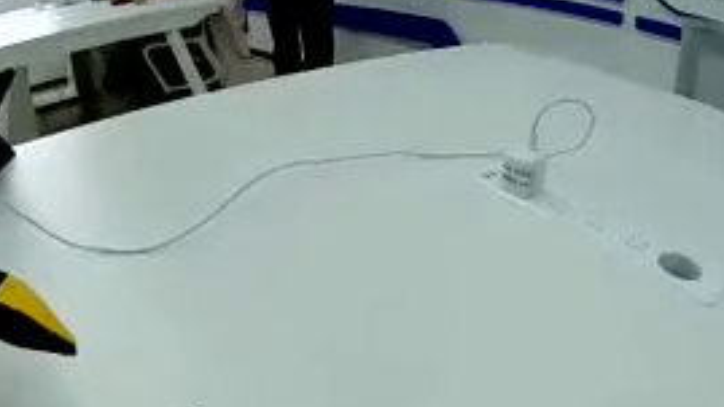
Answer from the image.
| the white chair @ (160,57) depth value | 2334mm |
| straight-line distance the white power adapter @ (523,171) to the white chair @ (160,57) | 2190mm |
